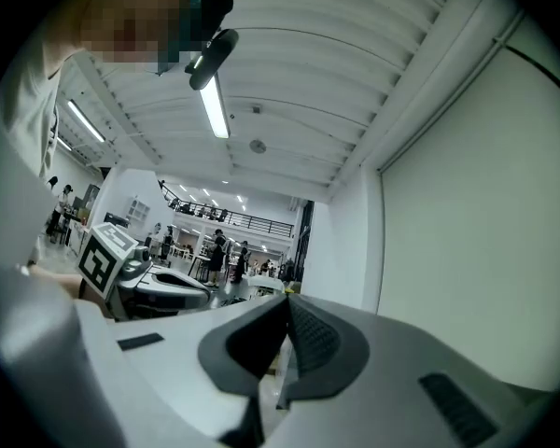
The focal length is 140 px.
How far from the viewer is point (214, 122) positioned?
118.5cm

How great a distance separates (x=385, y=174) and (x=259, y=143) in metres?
1.472

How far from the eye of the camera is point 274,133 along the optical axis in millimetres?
1683

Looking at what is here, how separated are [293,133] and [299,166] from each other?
2.002 ft

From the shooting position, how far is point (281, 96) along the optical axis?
1.199 meters

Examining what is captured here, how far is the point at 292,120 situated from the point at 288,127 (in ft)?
0.351

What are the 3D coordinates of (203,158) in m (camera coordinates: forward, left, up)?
(2.326, 1.446, 1.225)

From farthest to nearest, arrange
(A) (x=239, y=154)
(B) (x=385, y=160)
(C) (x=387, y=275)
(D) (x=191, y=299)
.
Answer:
(A) (x=239, y=154)
(B) (x=385, y=160)
(C) (x=387, y=275)
(D) (x=191, y=299)

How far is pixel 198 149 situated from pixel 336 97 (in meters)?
2.261

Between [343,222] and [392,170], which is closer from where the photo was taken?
[392,170]

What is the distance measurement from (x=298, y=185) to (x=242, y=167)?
3.552 feet

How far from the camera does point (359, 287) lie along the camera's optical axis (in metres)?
1.100

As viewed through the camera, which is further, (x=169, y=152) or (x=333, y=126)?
(x=169, y=152)

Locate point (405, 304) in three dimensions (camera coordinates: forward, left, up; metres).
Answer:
(0.711, -0.897, -0.586)

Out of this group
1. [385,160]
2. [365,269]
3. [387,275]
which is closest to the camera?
[387,275]

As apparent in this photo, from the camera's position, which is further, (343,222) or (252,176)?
(252,176)

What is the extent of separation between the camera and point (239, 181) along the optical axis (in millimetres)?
2445

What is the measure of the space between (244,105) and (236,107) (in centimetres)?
11.0

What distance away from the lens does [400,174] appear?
3.450ft

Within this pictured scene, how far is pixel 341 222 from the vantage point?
1.854 metres

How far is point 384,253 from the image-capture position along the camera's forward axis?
3.639 feet

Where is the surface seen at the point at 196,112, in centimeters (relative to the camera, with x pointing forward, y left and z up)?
(142.8, 112.0, 146.9)

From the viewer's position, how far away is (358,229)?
138.1 centimetres
